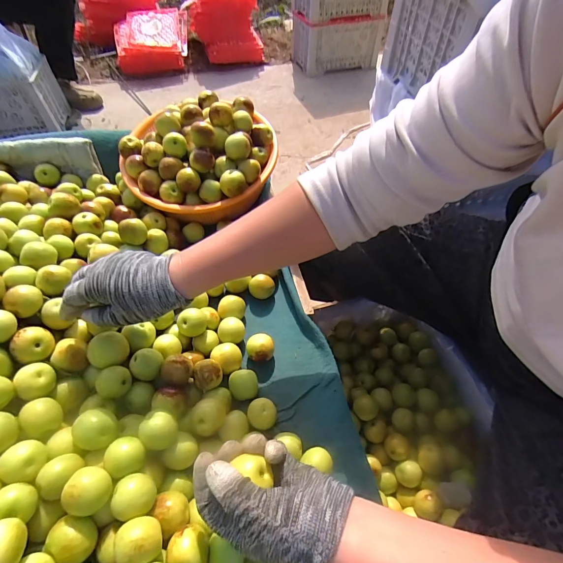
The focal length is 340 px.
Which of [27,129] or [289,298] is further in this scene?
[27,129]

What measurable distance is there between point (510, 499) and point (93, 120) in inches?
79.21

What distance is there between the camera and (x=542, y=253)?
267mm

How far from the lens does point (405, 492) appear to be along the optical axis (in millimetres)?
526

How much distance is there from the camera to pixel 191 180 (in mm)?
523

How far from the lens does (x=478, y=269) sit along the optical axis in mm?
479

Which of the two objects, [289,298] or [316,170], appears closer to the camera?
[316,170]

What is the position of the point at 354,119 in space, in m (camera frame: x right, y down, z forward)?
(0.340, -0.759, 1.573)

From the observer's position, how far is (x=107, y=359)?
374 millimetres

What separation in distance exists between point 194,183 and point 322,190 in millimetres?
271

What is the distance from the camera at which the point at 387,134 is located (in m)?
0.278

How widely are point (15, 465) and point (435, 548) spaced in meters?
0.347

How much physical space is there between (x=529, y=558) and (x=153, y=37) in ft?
8.185

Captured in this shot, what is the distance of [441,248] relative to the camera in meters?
0.489

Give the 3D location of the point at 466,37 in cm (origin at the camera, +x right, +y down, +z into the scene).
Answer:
(27.4, -36.3, 49.9)

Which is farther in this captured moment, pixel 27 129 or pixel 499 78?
pixel 27 129

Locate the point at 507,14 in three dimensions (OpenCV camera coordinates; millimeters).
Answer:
(134, -158, 200)

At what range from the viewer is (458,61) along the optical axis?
243 mm

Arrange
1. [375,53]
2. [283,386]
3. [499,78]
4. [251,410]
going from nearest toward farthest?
1. [499,78]
2. [251,410]
3. [283,386]
4. [375,53]

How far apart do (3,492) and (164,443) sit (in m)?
0.127

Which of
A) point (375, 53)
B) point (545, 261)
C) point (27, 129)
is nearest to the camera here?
point (545, 261)

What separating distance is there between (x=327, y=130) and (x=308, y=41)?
768mm

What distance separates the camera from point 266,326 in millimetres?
490
